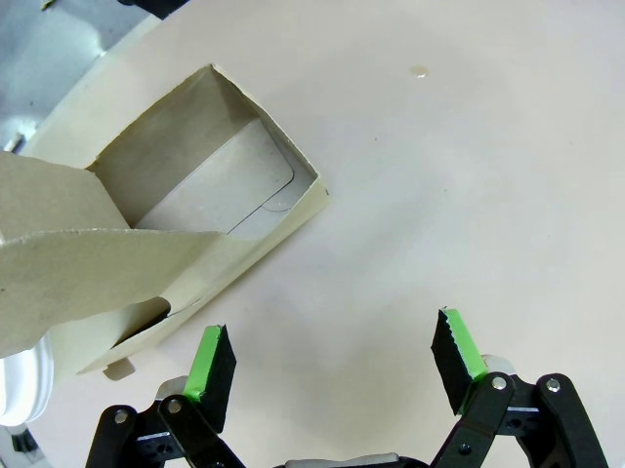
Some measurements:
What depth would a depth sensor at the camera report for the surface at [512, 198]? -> approx. 8.9 inches
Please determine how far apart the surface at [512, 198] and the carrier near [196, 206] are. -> approx. 9.2 inches
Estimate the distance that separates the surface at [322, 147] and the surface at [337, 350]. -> approx. 5.7 inches
